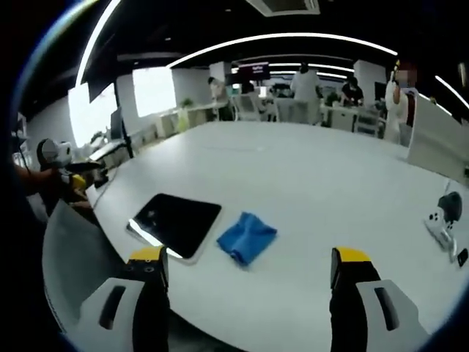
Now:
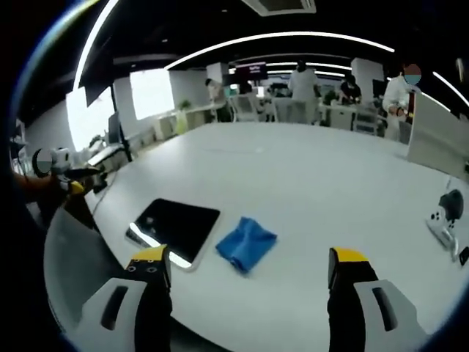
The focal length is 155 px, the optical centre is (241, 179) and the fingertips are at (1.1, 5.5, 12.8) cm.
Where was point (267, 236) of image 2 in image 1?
[267, 230]
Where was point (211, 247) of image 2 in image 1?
[212, 241]
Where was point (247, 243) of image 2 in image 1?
[247, 237]
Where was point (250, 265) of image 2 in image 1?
[251, 258]
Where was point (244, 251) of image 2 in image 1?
[244, 244]
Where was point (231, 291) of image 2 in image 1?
[231, 284]
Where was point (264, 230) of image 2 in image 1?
[264, 225]
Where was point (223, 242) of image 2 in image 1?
[224, 236]
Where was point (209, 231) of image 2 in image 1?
[210, 225]
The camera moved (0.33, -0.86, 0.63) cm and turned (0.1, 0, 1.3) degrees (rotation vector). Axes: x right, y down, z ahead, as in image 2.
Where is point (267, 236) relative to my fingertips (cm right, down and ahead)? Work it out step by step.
Same point in image 1: (267, 230)
Lens distortion: small
With the camera's turn undone = (267, 230) rotated by (-0.1, 0, -1.3) degrees = (268, 230)
Parallax in y = 230 − 236 = -6 px, too small to triangulate
Depth by eye ≈ 26.7 cm
Right of the camera ≈ 4.8 cm
Down from the camera ≈ 10.4 cm
Offset = (right, down, depth) − fingertips = (4.8, 10.4, 26.7) − (1.1, 5.5, 12.8) = (3.7, 4.9, 13.9) cm
Between the fingers? no
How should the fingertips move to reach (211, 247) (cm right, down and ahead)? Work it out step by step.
Same point in image 1: (212, 241)
Lens distortion: small
With the camera's turn undone = (212, 241) rotated by (-0.1, 0, -1.3) degrees = (213, 242)
Parallax in y = 242 − 247 = -5 px, too small to triangulate
Depth by eye ≈ 27.0 cm
Right of the camera ≈ -5.7 cm
Down from the camera ≈ 12.9 cm
Offset = (right, down, depth) − fingertips = (-5.7, 12.9, 27.0) − (1.1, 5.5, 12.8) = (-6.8, 7.4, 14.2) cm
Between the fingers? no
